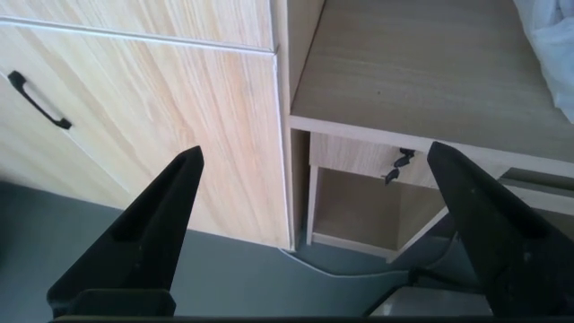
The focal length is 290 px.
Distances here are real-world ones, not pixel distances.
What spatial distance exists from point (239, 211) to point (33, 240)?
921 mm

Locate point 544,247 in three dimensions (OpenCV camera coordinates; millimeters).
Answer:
(66, 20, 75)

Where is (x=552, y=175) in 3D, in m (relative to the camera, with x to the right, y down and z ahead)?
(0.395, 0.008, 0.436)

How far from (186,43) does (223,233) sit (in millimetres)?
710

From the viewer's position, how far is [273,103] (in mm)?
377

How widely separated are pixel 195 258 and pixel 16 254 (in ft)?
2.193

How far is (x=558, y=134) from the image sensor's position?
0.388 metres

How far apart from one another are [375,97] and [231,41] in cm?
22.2

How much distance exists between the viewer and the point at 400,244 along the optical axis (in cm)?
86.7

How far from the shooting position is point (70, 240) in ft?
3.570

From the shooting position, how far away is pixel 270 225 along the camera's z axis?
0.780 metres

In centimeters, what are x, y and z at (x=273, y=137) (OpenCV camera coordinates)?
(-2.1, -4.7, 44.1)

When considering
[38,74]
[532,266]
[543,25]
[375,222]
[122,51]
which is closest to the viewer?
[532,266]

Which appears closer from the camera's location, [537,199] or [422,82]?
[422,82]

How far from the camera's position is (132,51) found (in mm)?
350

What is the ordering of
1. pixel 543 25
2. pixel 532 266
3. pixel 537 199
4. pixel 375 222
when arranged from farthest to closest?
pixel 375 222, pixel 537 199, pixel 543 25, pixel 532 266

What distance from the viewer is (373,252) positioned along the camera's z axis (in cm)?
97.8

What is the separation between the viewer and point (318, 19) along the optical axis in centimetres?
52.2

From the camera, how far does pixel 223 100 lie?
1.289 ft

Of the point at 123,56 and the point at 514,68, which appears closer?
the point at 123,56

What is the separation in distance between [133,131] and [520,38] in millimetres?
681

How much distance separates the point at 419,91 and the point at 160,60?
0.358 meters

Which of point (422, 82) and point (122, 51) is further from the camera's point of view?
point (422, 82)
